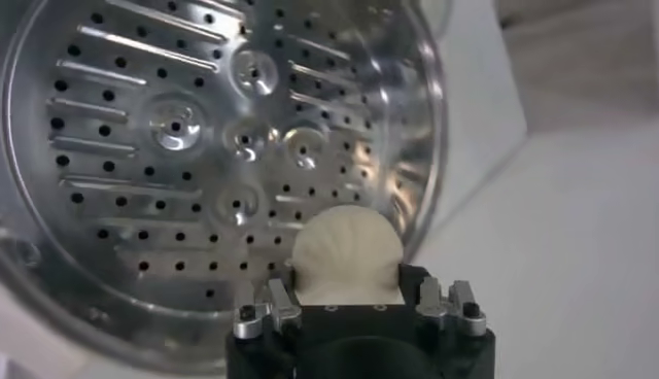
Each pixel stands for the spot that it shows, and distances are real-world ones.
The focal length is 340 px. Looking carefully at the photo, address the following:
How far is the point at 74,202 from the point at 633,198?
629 mm

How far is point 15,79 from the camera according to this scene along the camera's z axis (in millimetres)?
190

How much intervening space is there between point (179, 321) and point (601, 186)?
0.584 meters

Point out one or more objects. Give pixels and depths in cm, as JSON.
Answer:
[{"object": "perforated tray", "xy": [207, 154], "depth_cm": 25.5}]

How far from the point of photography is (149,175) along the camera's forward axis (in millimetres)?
237

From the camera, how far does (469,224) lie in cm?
56.9

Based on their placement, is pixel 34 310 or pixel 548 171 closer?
pixel 34 310

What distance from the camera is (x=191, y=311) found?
0.262 m

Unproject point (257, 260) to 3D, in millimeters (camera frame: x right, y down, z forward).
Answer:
(-63, 54, 287)

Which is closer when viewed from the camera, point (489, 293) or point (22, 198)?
point (22, 198)

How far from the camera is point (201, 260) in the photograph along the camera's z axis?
26.2cm

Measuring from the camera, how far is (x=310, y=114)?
0.292m

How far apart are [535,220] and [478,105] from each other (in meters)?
0.228

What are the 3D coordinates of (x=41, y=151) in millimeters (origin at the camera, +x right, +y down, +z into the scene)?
(-174, -26, 201)

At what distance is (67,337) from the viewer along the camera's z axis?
0.173m

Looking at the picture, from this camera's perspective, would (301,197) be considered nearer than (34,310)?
No

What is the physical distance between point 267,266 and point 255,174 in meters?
0.080

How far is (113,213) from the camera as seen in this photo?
22.8 cm
